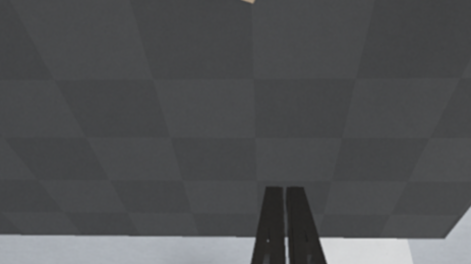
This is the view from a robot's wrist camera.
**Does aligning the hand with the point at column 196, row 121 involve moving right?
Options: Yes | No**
No

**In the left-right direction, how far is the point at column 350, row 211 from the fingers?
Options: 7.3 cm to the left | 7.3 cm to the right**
7.3 cm to the right

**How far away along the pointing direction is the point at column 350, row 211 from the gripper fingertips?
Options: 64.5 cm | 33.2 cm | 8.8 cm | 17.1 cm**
8.8 cm

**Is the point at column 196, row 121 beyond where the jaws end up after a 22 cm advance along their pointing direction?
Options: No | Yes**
No

